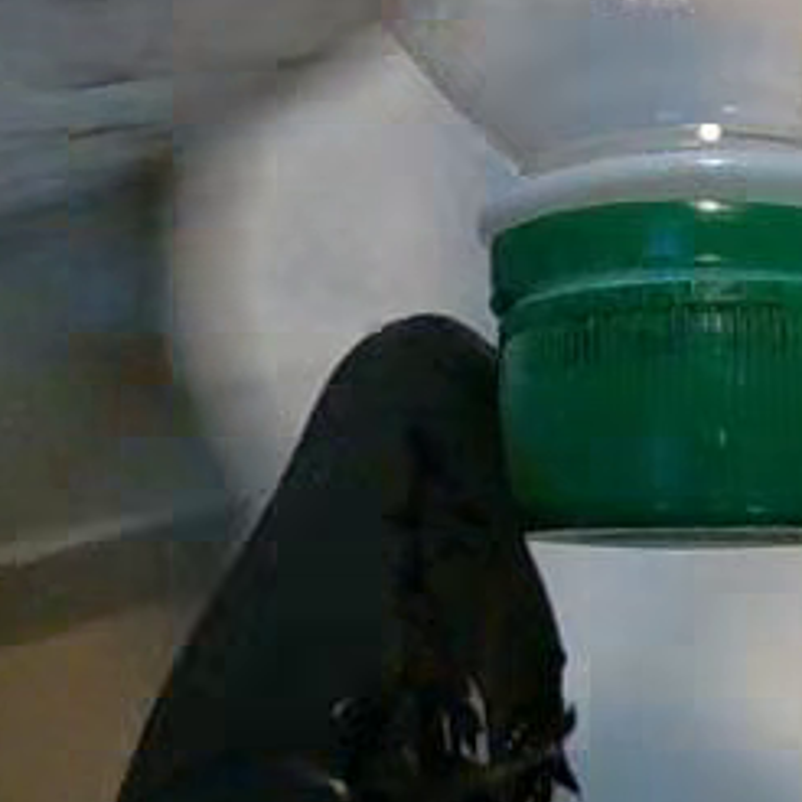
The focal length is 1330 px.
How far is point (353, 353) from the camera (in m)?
0.088
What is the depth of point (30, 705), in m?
0.934
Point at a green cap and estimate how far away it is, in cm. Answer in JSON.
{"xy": [699, 370], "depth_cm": 7.7}
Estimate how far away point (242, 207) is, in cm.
28.3
